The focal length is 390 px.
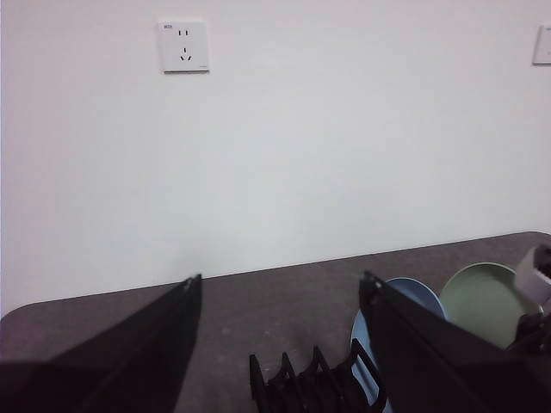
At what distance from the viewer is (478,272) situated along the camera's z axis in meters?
0.652

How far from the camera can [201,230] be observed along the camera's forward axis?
88.6cm

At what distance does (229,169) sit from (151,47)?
0.911 feet

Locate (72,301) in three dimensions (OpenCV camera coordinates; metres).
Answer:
(-0.454, 0.205, 0.852)

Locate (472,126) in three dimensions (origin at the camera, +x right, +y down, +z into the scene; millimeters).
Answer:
(464, -196, 959)

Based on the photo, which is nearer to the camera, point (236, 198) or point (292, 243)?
point (236, 198)

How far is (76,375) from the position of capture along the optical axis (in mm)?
65

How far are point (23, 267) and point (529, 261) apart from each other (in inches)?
35.29

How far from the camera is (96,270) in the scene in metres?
0.859

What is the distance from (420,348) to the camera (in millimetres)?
89

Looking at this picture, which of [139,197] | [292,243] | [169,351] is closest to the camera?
[169,351]

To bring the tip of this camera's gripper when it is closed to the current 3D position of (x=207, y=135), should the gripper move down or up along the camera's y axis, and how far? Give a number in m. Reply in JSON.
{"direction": "up", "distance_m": 0.176}

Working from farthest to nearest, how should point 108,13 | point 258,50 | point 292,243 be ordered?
point 292,243
point 258,50
point 108,13

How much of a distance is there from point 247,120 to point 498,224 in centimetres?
76.7

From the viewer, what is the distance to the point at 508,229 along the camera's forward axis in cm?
111.3

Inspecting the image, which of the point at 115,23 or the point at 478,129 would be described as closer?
the point at 115,23

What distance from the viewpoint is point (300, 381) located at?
0.611 meters

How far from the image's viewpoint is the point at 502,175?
1036 millimetres

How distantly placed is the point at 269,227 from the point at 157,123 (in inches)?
13.38

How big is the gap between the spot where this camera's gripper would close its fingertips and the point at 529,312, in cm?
58.4

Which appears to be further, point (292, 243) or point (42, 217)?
point (292, 243)

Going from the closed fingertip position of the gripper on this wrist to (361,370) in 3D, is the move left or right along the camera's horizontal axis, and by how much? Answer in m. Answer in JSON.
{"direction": "right", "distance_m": 0.127}

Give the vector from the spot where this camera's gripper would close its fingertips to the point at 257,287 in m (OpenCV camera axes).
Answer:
(-0.056, 0.157, 0.759)

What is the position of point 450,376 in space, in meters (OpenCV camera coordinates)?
(0.033, 0.033, 0.077)

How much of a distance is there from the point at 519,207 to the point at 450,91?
422 mm

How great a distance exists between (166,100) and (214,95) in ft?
0.308

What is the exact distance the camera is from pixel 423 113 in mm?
914
